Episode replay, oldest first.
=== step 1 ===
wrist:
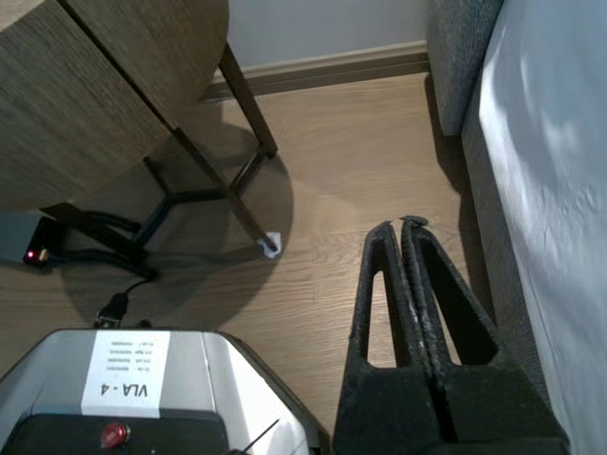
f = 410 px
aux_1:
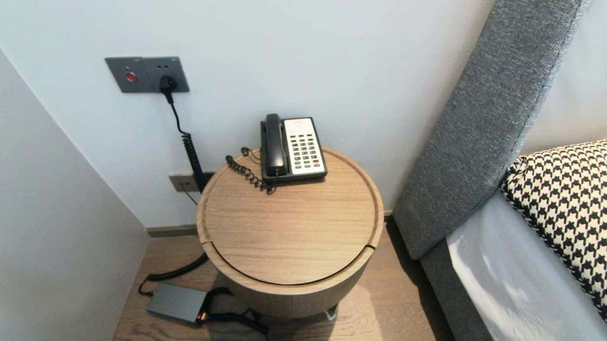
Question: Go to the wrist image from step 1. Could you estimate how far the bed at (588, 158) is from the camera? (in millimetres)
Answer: I'd estimate 255 mm.

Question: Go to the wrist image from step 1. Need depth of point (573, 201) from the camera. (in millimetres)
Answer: The depth is 280 mm.

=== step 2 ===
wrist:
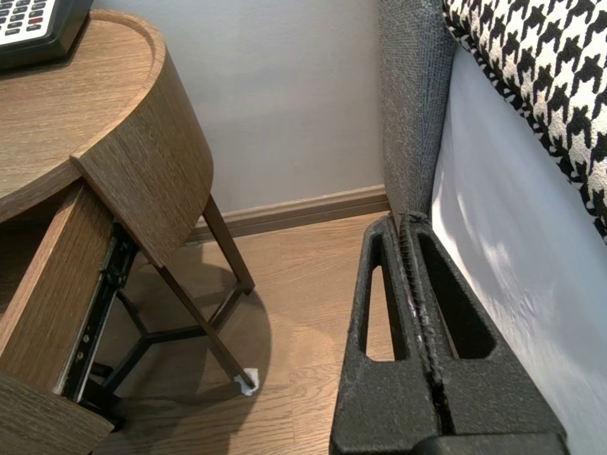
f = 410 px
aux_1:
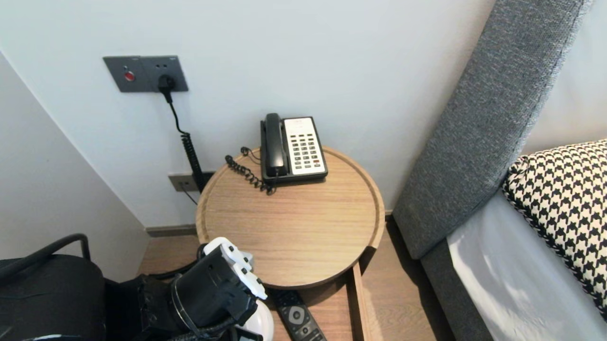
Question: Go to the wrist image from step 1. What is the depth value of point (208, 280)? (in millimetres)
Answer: Looks like 877 mm.

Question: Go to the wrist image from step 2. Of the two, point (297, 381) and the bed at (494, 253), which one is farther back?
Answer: That's point (297, 381).

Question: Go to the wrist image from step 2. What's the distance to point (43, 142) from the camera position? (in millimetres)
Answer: The camera is 359 mm from point (43, 142).

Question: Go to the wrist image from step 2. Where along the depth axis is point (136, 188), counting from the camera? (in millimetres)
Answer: It's 385 mm away.

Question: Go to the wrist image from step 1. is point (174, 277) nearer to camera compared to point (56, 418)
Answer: no

